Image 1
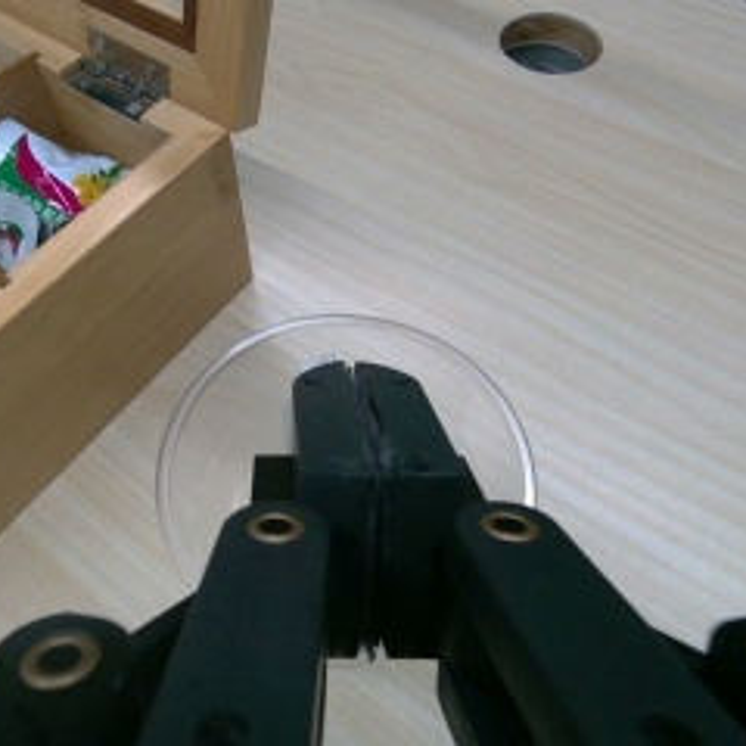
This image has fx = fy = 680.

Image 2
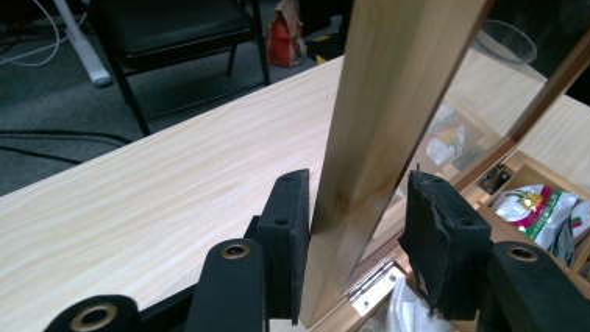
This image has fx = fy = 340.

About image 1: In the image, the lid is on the left.
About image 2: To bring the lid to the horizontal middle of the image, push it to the left.
